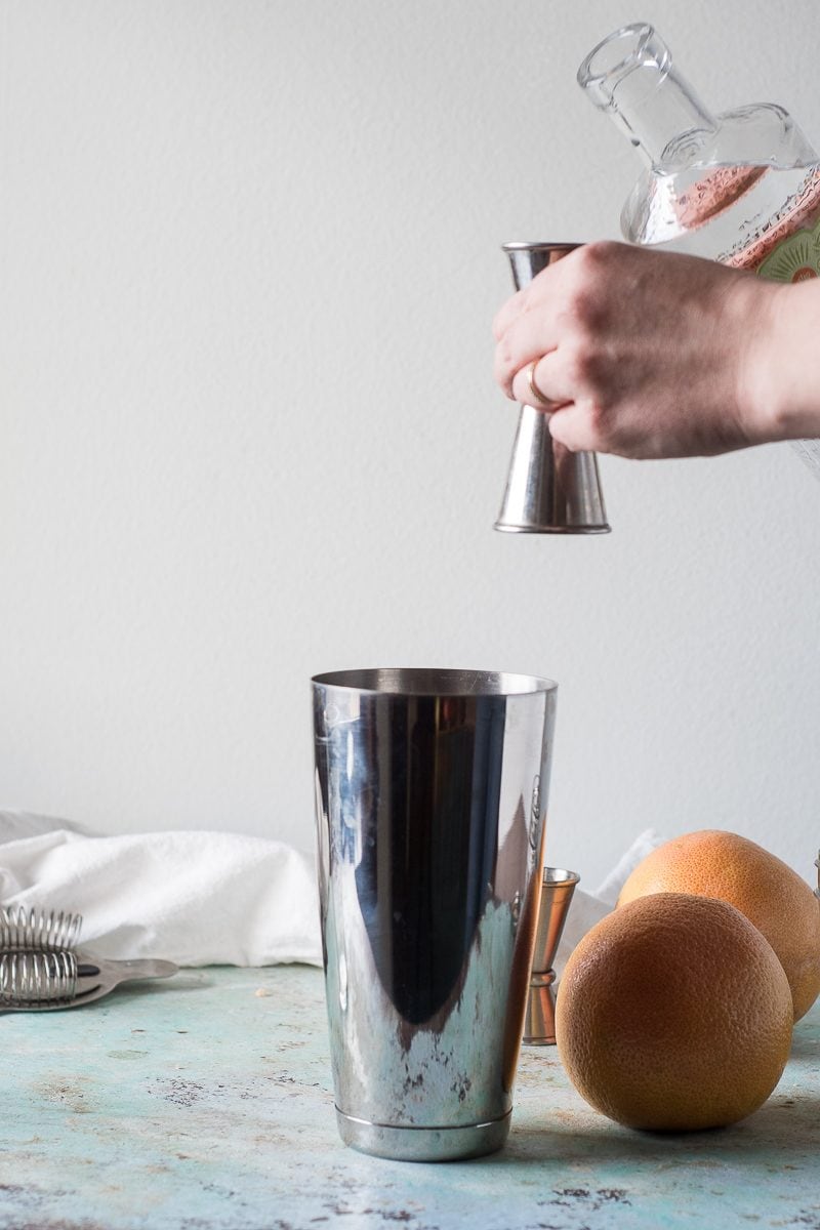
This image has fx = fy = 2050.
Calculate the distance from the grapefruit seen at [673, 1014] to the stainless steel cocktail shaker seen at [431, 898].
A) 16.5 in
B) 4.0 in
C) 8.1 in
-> B)
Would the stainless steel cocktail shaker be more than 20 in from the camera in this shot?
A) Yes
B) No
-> A)
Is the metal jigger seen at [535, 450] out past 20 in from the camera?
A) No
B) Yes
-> B)
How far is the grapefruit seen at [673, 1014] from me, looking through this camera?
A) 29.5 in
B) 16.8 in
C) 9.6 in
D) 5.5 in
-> A)
